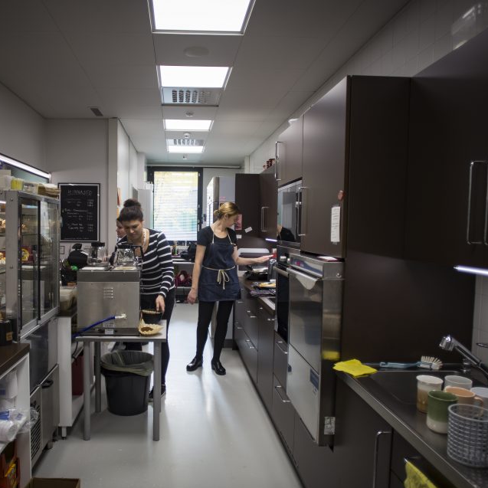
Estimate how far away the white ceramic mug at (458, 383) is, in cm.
148.0
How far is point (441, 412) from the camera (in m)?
1.247
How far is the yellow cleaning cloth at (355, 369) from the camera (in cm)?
171.8
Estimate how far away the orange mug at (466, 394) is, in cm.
129.1
